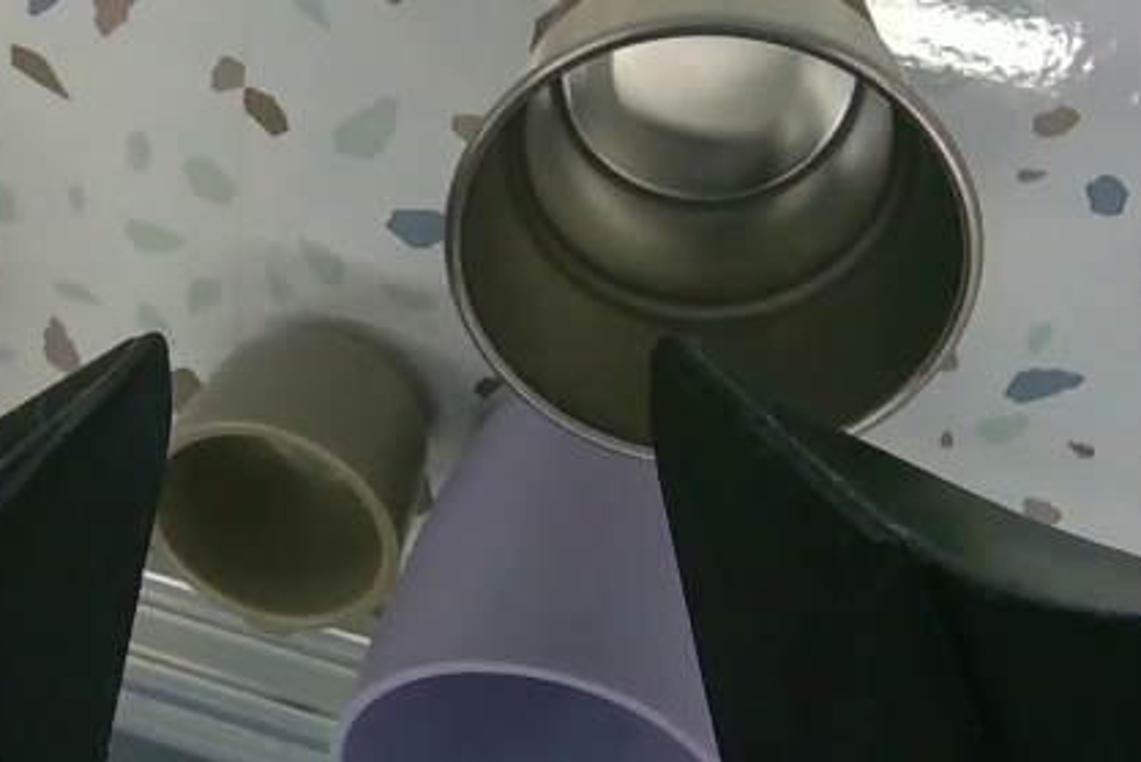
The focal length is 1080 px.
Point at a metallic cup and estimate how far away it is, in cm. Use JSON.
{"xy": [713, 165], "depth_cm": 23.9}
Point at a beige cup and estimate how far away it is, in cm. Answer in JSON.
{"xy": [282, 416], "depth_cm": 24.4}
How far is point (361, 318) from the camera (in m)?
0.286
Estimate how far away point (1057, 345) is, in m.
0.242
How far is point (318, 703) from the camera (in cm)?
36.8
